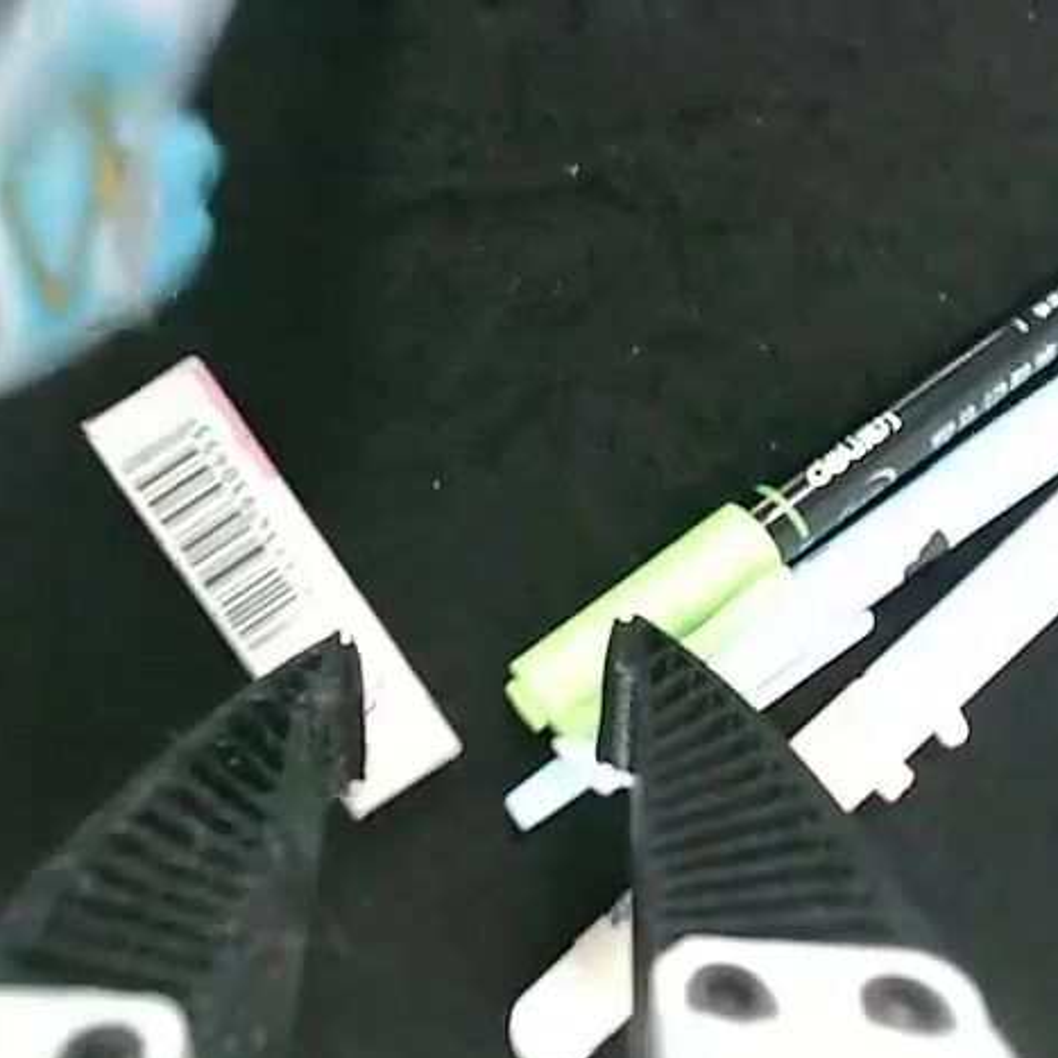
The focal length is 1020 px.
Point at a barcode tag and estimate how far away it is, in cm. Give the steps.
Location: (177, 447)
Edges: (219, 625), (329, 550)
Span in the image = sqrt((329 - 219)^2 + (625 - 550)^2) = 133 px
Actual span ≈ 1.8 cm
Distance = focal length * actual span / span in the image = 1020 * 1.8 / 133 = 13.8 cm
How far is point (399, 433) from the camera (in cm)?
14.4
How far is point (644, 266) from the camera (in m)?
0.15
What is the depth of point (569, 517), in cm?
14.7
